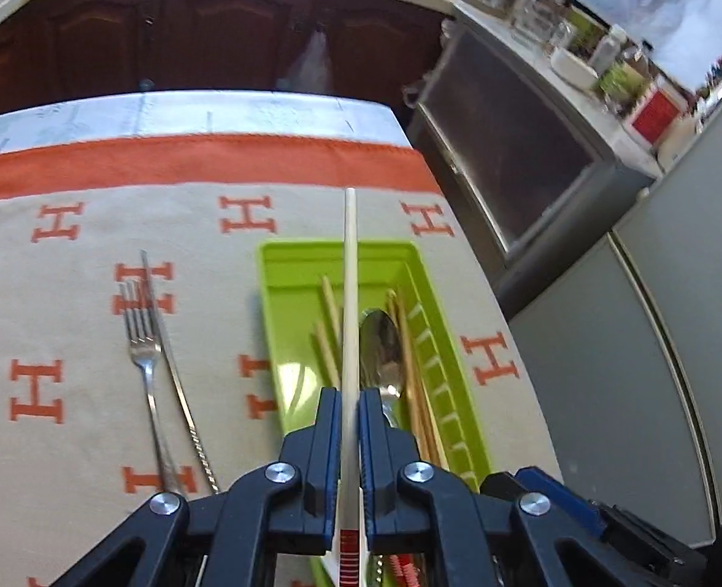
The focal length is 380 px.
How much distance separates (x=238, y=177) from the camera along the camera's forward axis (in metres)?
0.324

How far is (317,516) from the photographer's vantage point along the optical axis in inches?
2.75

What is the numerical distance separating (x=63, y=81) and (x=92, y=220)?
79.0 centimetres

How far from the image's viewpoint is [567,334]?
0.617 m

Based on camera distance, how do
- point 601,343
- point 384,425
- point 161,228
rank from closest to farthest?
point 384,425
point 161,228
point 601,343

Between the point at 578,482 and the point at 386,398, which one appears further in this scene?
the point at 578,482

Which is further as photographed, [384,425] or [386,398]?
[386,398]

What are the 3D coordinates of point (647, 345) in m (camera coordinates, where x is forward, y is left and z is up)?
(0.456, -0.443, -0.079)

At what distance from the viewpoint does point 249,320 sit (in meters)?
0.255

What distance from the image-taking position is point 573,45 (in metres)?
0.669

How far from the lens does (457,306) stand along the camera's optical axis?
319 millimetres

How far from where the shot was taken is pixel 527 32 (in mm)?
669

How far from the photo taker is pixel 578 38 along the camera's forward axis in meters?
0.656

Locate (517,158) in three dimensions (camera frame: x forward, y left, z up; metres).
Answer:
(0.685, -0.318, 0.274)

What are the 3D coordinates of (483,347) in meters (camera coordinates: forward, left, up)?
(0.303, -0.102, -0.045)

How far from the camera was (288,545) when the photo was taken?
65 millimetres

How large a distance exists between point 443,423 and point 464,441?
0.022m

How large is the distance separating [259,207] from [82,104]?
300 millimetres

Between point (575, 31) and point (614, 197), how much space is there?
0.494m

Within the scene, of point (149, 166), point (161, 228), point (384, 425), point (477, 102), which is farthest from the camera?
point (477, 102)

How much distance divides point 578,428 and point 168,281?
680 millimetres

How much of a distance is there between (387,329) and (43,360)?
24.2 cm

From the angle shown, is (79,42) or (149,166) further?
(79,42)
